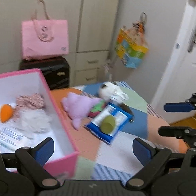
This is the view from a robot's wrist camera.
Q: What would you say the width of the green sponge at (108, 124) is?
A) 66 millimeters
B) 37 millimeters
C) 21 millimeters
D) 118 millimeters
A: B)
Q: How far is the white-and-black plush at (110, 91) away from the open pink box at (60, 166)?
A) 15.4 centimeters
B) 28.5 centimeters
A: B)
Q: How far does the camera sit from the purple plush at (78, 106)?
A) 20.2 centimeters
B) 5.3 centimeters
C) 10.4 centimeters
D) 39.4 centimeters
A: D)
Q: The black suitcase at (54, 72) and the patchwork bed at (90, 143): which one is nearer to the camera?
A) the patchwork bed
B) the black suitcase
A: A)
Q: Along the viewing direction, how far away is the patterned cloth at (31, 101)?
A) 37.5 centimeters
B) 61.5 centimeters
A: A)
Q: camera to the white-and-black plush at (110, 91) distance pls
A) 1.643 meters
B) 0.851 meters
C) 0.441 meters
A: C)
